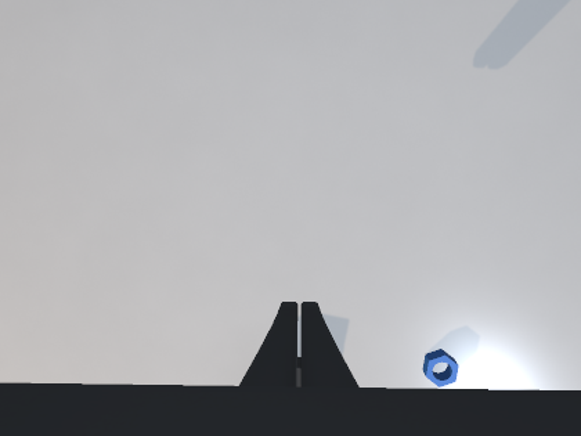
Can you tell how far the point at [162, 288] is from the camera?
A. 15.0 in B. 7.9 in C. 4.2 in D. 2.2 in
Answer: B. 7.9 in
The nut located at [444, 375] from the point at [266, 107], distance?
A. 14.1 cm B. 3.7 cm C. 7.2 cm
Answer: A. 14.1 cm
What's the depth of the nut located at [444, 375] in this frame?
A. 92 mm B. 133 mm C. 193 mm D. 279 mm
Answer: C. 193 mm
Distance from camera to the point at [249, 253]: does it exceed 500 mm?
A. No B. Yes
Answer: A. No
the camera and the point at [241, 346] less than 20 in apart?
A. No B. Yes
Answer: B. Yes
